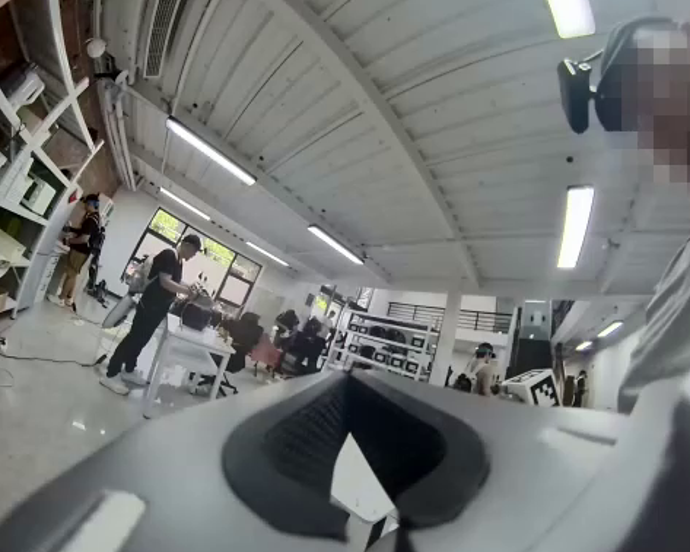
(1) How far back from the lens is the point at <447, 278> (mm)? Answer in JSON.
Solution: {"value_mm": 4053}
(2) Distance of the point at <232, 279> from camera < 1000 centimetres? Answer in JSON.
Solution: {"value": true}
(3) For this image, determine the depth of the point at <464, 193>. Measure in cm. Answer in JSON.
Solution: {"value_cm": 202.5}
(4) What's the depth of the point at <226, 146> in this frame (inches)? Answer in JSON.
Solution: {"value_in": 92.1}
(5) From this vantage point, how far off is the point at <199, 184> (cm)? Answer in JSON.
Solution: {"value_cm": 359.0}
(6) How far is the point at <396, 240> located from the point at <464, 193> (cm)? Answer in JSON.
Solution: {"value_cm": 148.4}
